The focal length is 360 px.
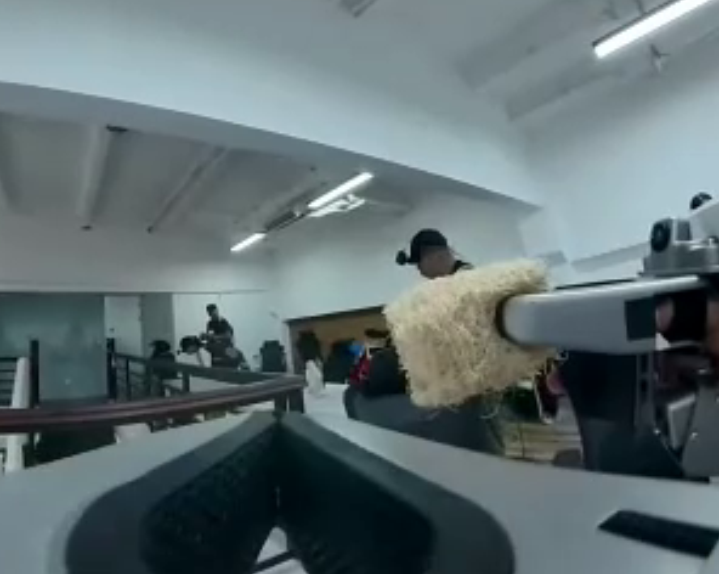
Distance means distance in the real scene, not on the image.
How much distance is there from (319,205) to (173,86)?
3.659 meters

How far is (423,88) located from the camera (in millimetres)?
2733

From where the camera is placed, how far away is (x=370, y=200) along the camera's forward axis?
5.032 m

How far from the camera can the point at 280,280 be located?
712.3 centimetres

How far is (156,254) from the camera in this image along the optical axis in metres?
6.309

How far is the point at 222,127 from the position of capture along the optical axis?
148.1 centimetres

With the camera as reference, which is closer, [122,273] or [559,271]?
[559,271]

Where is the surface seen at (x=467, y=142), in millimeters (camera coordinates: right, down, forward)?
(971, -1217, 3050)

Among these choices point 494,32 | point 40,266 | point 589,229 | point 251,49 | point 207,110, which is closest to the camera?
point 207,110

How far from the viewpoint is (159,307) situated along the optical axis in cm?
598.9

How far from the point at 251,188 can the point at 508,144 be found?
12.056ft

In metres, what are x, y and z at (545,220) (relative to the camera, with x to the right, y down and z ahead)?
(2.163, -0.715, 4.140)

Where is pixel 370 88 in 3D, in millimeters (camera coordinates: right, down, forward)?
(116, -1307, 2246)

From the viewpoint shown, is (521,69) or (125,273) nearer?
(521,69)

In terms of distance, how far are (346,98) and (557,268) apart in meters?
3.284

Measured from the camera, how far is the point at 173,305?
5920 mm

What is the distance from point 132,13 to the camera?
1.170 metres

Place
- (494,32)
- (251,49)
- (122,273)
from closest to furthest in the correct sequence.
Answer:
(251,49)
(494,32)
(122,273)

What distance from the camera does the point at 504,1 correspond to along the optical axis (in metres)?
2.619

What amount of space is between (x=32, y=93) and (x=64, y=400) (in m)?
6.766

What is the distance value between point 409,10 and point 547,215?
270.3 cm

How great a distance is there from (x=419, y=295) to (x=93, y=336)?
7620mm

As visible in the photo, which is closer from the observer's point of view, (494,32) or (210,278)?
(494,32)
